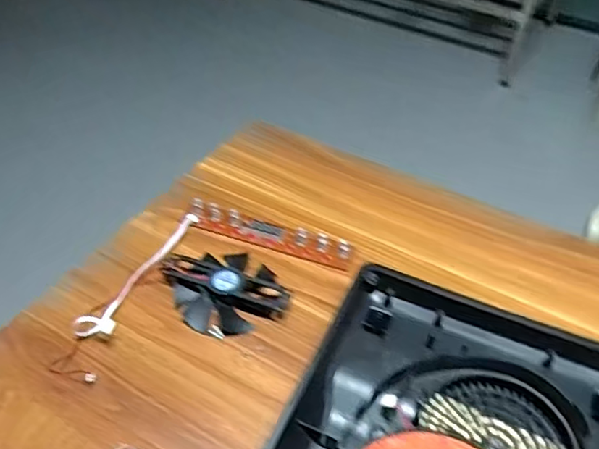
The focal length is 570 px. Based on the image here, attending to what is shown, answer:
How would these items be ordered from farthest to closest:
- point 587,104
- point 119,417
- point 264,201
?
point 587,104
point 264,201
point 119,417

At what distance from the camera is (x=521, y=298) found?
618 mm

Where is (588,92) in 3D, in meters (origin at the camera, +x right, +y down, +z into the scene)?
(1.157, -0.529, 2.282)

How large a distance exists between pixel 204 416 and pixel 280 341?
0.103 meters

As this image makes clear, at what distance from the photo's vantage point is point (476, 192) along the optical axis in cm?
254.2

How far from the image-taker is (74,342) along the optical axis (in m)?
0.545

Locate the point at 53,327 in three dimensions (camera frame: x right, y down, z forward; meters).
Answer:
(-0.234, 0.098, 0.543)

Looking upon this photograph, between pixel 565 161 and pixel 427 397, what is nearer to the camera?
pixel 427 397

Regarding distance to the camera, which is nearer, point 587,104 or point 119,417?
point 119,417

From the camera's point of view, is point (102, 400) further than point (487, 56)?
No

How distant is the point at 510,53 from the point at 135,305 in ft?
7.359

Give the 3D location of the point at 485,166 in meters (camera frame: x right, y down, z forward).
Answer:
(0.822, -0.257, 2.516)

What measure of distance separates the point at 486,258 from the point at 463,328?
0.529 feet

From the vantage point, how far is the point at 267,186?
0.714 m

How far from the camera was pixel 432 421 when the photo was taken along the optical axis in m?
0.486

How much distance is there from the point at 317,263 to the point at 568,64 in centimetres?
210.9

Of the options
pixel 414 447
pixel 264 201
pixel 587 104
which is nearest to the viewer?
pixel 414 447

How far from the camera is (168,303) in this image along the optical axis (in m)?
0.576

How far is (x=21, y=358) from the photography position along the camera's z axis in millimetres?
534

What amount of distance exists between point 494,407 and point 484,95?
218.1 centimetres

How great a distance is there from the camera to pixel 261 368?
540 mm

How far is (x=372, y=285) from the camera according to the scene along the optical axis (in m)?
0.556

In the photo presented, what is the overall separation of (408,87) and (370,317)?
2207mm
